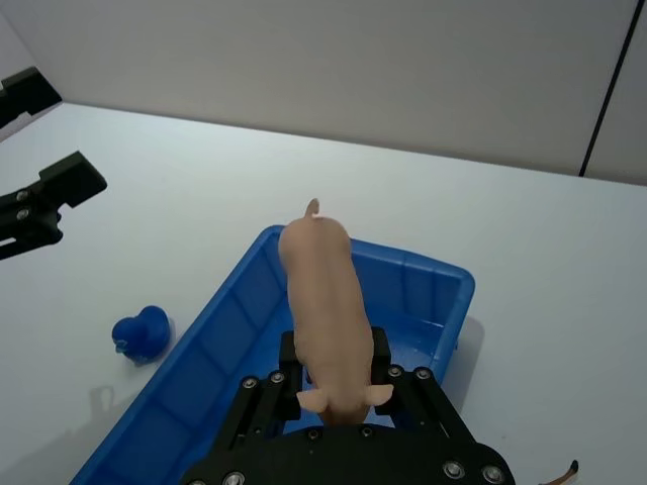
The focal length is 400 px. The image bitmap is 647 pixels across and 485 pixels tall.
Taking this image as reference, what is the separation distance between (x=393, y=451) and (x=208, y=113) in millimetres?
648

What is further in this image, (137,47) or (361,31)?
(137,47)

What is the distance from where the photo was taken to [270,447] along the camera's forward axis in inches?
4.24

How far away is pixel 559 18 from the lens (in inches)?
13.18

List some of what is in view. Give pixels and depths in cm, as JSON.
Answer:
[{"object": "small blue toy duck", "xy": [142, 333], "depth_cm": 35.1}, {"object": "pink pig doll", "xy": [324, 293], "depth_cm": 15.1}]

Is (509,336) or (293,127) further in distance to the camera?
(293,127)

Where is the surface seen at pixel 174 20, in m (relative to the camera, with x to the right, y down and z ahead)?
(-0.207, -0.314, 0.557)

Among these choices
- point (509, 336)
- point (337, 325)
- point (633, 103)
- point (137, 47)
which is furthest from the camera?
point (137, 47)

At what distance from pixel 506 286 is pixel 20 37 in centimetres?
93.8

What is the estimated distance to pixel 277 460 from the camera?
10.3 centimetres

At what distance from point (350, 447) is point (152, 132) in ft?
2.237

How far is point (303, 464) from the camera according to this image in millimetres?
102

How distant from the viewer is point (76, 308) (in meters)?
0.437

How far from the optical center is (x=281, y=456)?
104 mm

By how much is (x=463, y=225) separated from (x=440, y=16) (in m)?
0.205

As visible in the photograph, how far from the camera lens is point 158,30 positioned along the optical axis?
1.923ft

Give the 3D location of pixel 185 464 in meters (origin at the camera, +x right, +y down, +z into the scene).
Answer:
(-0.101, 0.165, 0.294)

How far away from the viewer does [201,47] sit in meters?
0.569
